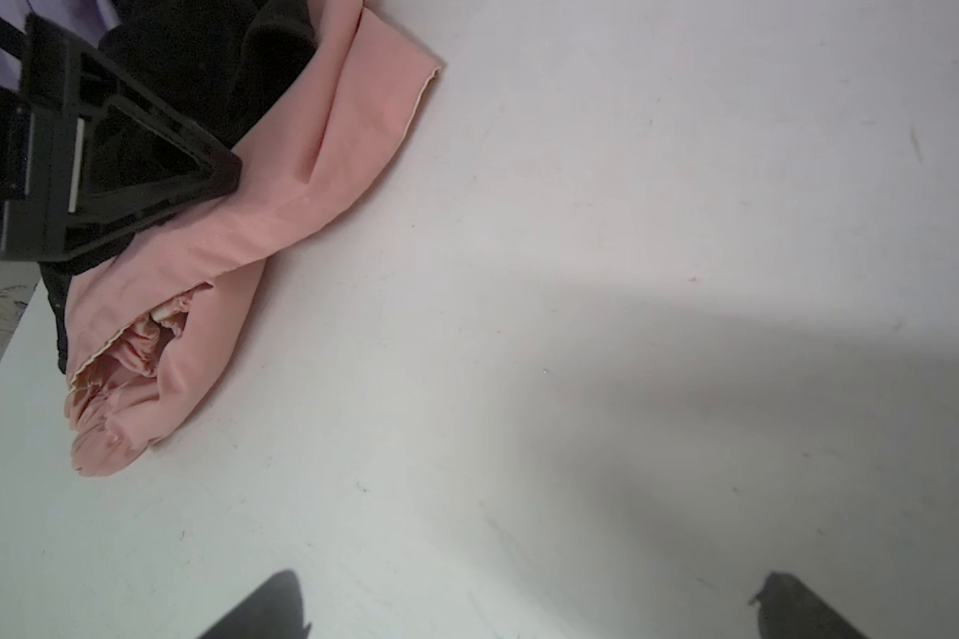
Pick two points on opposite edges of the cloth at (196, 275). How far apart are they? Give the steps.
True size ≈ 26.3 cm
Edge pixels: (78, 469), (363, 6)
Apparent size = √((363 - 78)² + (469 - 6)²) = 544 px
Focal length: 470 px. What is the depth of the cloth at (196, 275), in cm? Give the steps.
Depth = focal length · true size / apparent size = 470 · 26.3 / 544 = 22.7 cm
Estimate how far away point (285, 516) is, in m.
0.200
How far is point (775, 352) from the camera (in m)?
0.130
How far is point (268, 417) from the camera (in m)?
0.223
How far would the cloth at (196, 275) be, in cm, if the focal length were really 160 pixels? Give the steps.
Depth = focal length · true size / apparent size = 160 · 26.3 / 544 = 7.7 cm
